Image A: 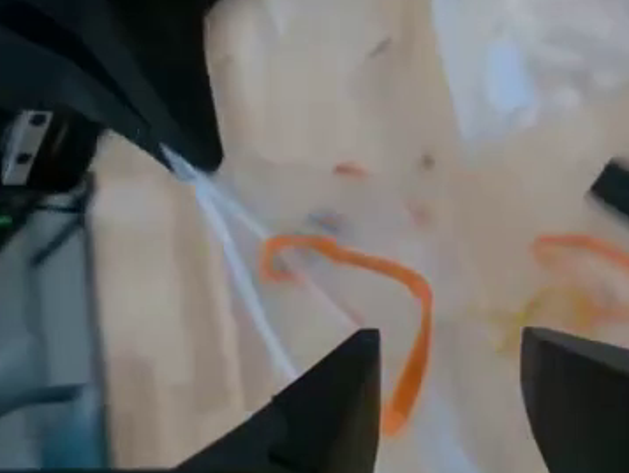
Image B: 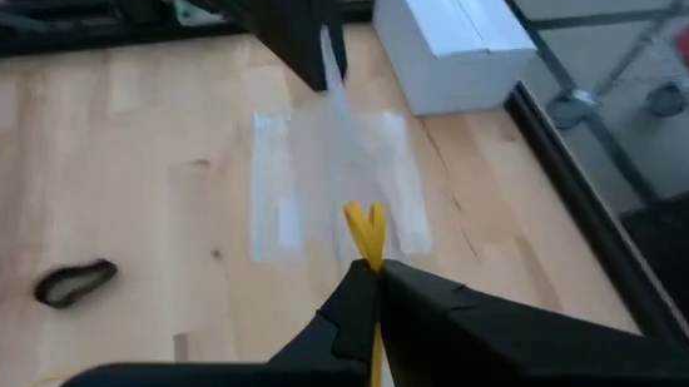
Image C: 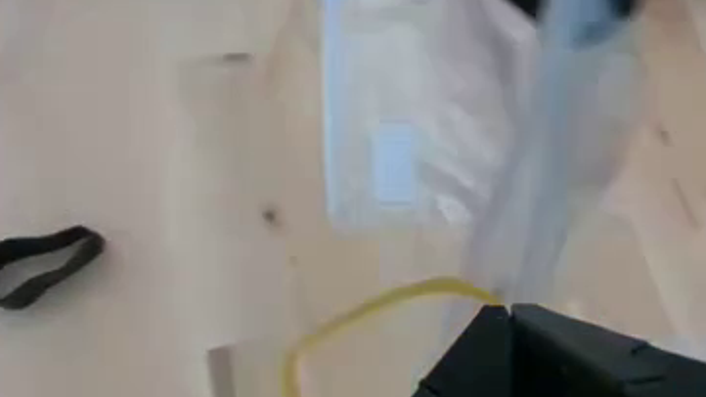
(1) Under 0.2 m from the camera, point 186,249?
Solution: no
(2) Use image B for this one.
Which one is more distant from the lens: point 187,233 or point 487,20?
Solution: point 487,20
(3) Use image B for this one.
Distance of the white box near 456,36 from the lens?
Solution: roughly 0.382 m
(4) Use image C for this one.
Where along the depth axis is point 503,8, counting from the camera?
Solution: roughly 0.370 m
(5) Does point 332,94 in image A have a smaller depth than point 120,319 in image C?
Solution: no
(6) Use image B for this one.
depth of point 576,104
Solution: roughly 1.372 m
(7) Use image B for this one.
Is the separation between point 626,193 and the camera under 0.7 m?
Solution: no
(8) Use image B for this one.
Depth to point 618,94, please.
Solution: roughly 1.585 m
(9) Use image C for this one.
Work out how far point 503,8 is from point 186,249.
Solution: roughly 0.222 m
